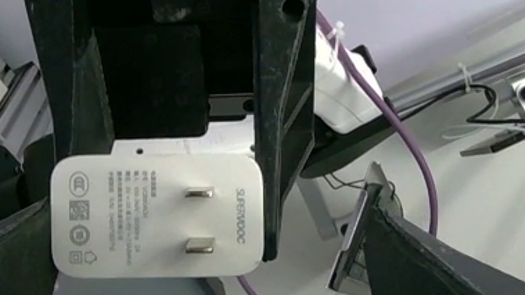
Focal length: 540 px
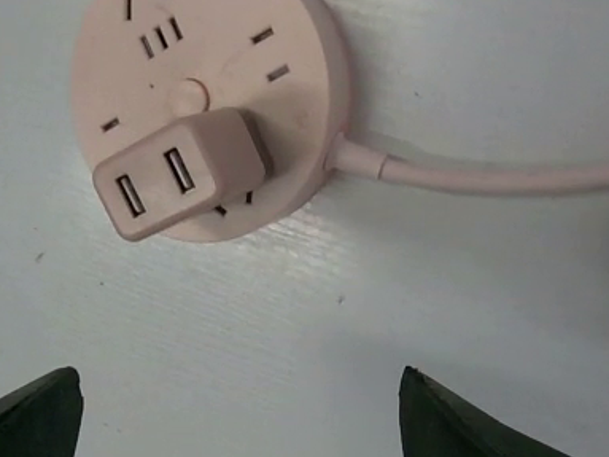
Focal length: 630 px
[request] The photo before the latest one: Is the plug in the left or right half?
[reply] left
